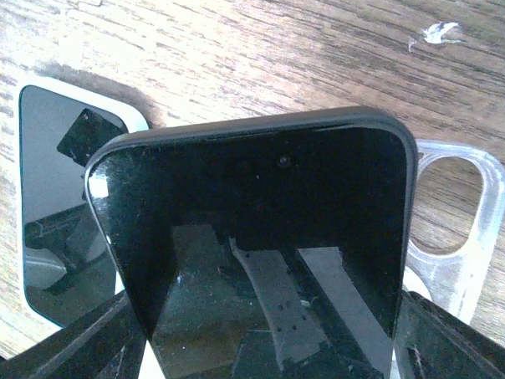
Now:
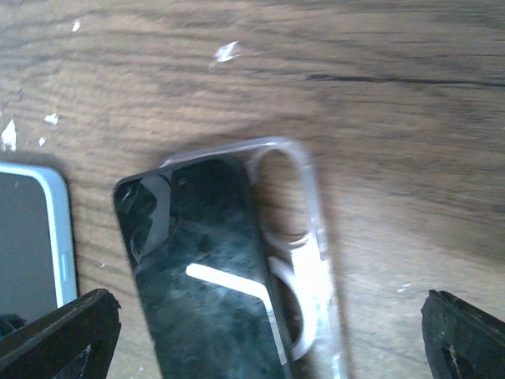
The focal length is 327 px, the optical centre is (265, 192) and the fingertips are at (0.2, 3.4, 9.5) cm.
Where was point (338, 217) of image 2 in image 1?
out of view
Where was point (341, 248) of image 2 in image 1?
[495, 280]
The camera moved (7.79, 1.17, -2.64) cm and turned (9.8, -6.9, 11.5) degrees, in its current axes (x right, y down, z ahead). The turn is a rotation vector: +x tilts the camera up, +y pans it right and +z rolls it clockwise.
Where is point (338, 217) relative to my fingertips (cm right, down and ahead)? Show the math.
Same point in image 1: out of view, so can't triangulate
Depth: about 13.0 cm
Right of the camera = (x - centre x) * depth / focal length = (338 - 265) * 13.0 / 327 = 2.9 cm
Down from the camera = (y - centre y) * depth / focal length = (217 - 192) * 13.0 / 327 = 1.0 cm
Offset = (right, down, depth) - fingertips = (2.9, 1.0, 13.0) - (0.2, 3.4, 9.5) = (2.7, -2.4, 3.5) cm
Between the fingers? no
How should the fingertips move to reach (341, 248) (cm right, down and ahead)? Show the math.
Same point in image 1: (495, 280)
Lens distortion: small
With the camera's turn undone = (495, 280) rotated by (-9.8, 6.9, -11.5) degrees = (597, 295)
Disparity in x = 597 - 341 = 256 px
Pixels from centre = 597 - 265 = 332 px
Depth = (focal length * move right - pixels from centre * move ahead) / disparity = (327 * 7.79 - 332 * (-2.64)) / 256 = (2547.33 - (-876.48)) / 256 = 3423.81 / 256 = 13.4 cm
Right of the camera = (x - centre x) * depth / focal length = (341 - 265) * 13.4 / 327 = 3.1 cm
Down from the camera = (y - centre y) * depth / focal length = (248 - 192) * 13.4 / 327 = 2.3 cm
Offset = (right, down, depth) - fingertips = (3.1, 2.3, 13.4) - (0.2, 3.4, 9.5) = (2.9, -1.1, 3.9) cm
Between the fingers? no
